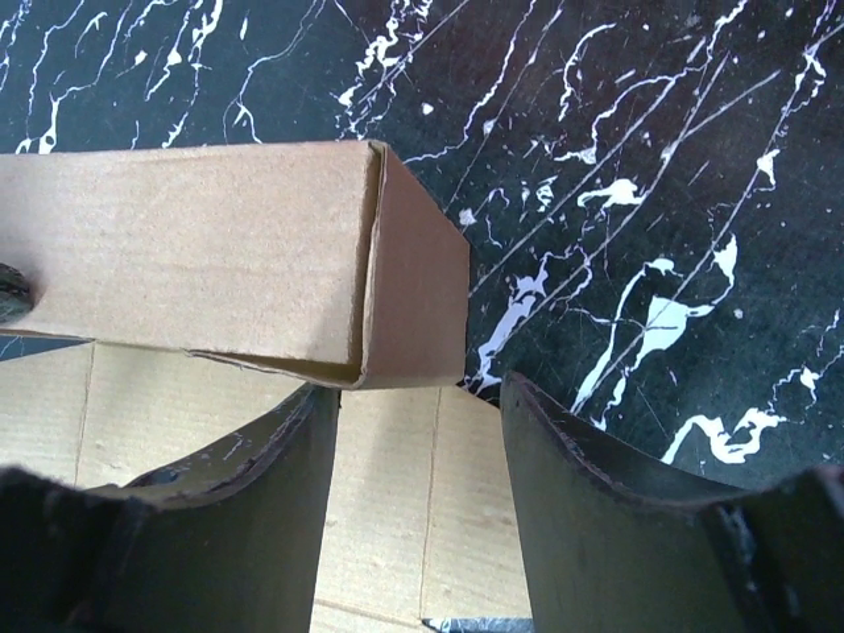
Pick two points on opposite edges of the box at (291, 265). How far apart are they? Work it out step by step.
Physical size ≈ 13.4 cm
Endpoints: (8, 265), (467, 265)
Apparent size = 467 - 8 = 459 px
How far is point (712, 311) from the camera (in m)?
0.17
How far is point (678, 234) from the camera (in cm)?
17.6
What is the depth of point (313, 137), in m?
0.22
